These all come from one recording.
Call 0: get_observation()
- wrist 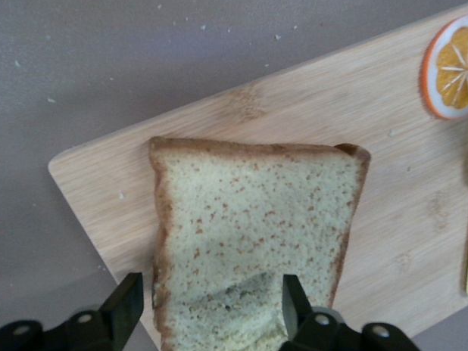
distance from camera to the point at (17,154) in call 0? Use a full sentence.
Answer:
The camera sees the point at (17,154) in call 0 at a depth of 5.5 inches.
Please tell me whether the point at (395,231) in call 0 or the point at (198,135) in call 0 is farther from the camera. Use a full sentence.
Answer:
Of the point at (395,231) in call 0 and the point at (198,135) in call 0, the camera is farther from the point at (395,231) in call 0.
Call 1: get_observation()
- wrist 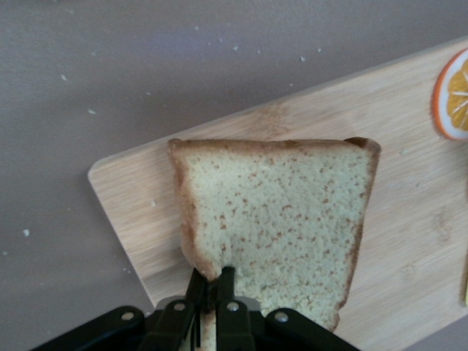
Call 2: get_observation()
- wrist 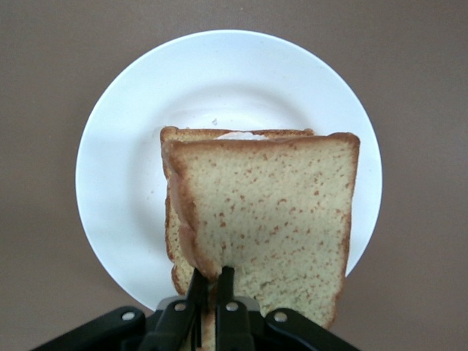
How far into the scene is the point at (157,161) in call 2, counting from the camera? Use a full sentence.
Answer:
The photo places the point at (157,161) in call 2 at a depth of 9.5 inches.
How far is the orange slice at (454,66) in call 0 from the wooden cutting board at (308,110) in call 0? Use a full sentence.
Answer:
The 3D distance between the orange slice at (454,66) in call 0 and the wooden cutting board at (308,110) in call 0 comes to 3.7 inches.
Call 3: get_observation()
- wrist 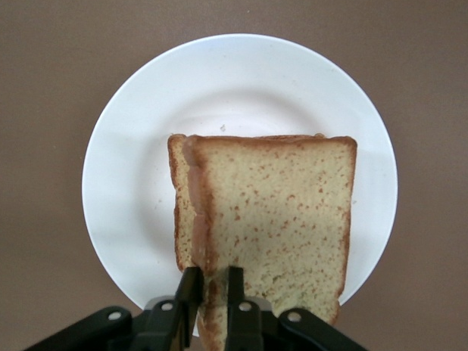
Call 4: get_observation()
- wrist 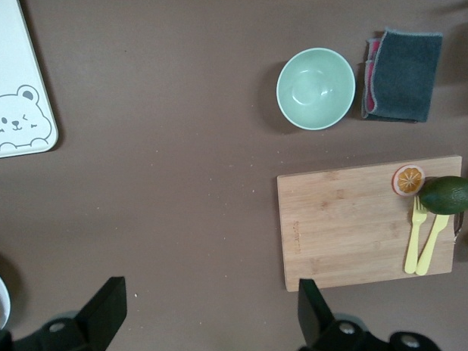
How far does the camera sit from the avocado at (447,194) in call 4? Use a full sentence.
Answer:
The estimated depth of the avocado at (447,194) in call 4 from the camera is 18.4 inches.
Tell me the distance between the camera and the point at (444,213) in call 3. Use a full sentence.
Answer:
From the lens, the point at (444,213) in call 3 is about 9.7 inches away.
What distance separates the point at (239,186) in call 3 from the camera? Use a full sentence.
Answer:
The point at (239,186) in call 3 appears at a camera distance of 6.1 inches.
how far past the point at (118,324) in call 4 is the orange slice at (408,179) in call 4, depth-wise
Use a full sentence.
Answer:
The distance from the camera to the orange slice at (408,179) in call 4 exceeds that to the point at (118,324) in call 4 by 14.7 inches.
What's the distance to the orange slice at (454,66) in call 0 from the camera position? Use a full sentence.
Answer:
The depth of the orange slice at (454,66) in call 0 is 6.7 inches.
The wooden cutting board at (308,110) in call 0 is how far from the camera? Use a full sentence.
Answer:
The depth of the wooden cutting board at (308,110) in call 0 is 6.3 inches.
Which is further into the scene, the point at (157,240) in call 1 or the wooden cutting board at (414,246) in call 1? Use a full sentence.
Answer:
Out of the point at (157,240) in call 1 and the wooden cutting board at (414,246) in call 1, the one further from the camera is the wooden cutting board at (414,246) in call 1.
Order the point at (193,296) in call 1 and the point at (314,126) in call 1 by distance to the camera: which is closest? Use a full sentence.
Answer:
Of the point at (193,296) in call 1 and the point at (314,126) in call 1, the camera is closer to the point at (193,296) in call 1.
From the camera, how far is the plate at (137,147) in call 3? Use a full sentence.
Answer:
The range from the camera to the plate at (137,147) in call 3 is 8.7 inches.
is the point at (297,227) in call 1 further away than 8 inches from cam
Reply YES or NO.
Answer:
NO.
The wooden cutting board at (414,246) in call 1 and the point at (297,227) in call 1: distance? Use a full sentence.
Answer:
As the crow flies, the wooden cutting board at (414,246) in call 1 to the point at (297,227) in call 1 is 4.8 inches.
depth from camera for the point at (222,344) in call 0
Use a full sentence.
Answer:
The range from the camera to the point at (222,344) in call 0 is 6.7 inches.
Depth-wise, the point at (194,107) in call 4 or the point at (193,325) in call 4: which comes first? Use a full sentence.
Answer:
Between the point at (194,107) in call 4 and the point at (193,325) in call 4, the one closer to the camera is the point at (194,107) in call 4.
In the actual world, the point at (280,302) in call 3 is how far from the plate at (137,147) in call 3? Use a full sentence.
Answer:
The distance of the point at (280,302) in call 3 from the plate at (137,147) in call 3 is about 5.7 inches.
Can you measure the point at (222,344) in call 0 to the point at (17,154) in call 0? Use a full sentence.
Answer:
distance from the point at (222,344) in call 0 to the point at (17,154) in call 0 is roughly 5.9 inches
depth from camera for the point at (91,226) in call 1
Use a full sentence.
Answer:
The camera sees the point at (91,226) in call 1 at a depth of 6.3 inches.
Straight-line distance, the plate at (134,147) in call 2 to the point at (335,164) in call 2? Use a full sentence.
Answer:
From the plate at (134,147) in call 2 to the point at (335,164) in call 2 it is 5.9 inches.
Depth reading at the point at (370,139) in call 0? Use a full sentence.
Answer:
The z-distance from the camera to the point at (370,139) in call 0 is 6.9 inches.
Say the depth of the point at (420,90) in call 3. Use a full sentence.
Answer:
Looking through the camera, the point at (420,90) in call 3 is about 9.2 inches away.
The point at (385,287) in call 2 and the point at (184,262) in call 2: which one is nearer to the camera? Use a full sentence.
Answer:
Checking the point at (385,287) in call 2 against the point at (184,262) in call 2, the one with less depth is the point at (184,262) in call 2.
